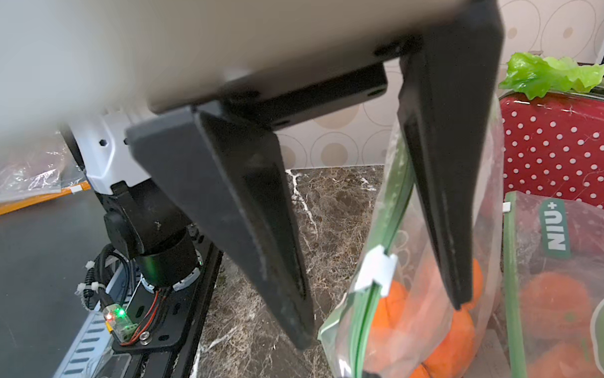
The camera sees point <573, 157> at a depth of 37.0 cm.
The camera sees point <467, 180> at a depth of 8.5 cm.
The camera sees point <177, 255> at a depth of 42.1 cm.
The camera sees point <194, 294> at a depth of 42.8 cm.
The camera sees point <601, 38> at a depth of 56.6 cm.
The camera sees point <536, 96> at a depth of 37.3 cm.
